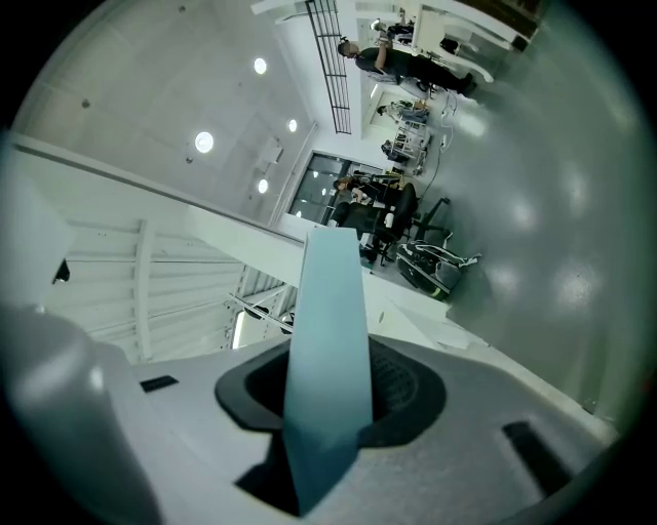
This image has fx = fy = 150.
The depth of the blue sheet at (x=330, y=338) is 0.079 metres.
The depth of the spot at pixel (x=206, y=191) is 3.863 metres.
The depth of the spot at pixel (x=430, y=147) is 2.353 metres.
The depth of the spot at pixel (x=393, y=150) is 4.284 metres.
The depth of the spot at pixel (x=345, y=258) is 0.110 metres.
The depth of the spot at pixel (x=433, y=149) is 2.150 metres.
